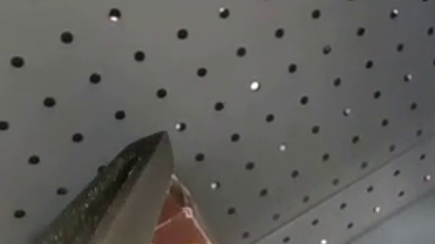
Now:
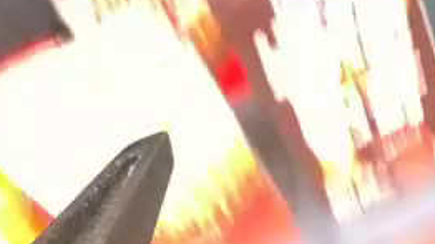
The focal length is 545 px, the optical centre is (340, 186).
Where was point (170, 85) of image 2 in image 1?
out of view
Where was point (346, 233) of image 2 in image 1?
out of view
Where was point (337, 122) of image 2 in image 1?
out of view
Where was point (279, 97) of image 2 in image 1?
out of view
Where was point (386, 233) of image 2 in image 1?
out of view
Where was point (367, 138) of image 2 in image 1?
out of view
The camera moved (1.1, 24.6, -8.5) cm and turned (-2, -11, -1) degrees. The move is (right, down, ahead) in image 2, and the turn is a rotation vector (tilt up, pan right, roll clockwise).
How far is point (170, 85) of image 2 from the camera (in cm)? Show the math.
Same point in image 1: out of view, so can't triangulate
Depth by eye ≈ 23.1 cm
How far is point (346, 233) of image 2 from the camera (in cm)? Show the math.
Same point in image 1: out of view, so can't triangulate
Depth by eye ≈ 29.9 cm
